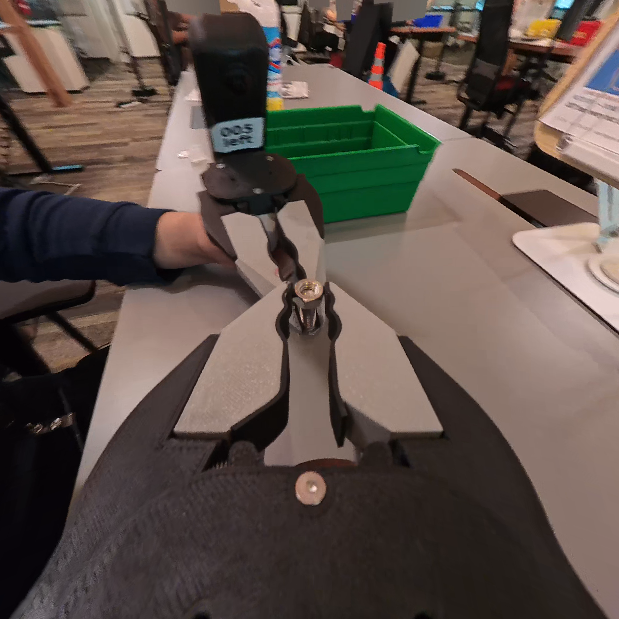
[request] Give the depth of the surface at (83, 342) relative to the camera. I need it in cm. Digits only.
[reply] 92.5
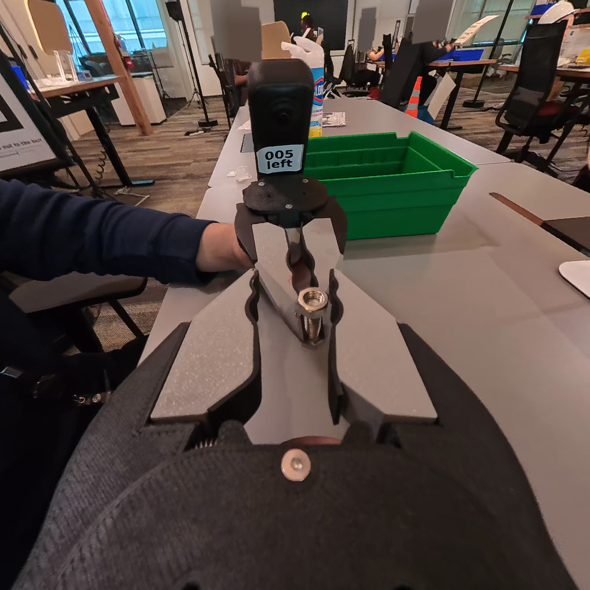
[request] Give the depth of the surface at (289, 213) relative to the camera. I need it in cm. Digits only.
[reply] 20.7
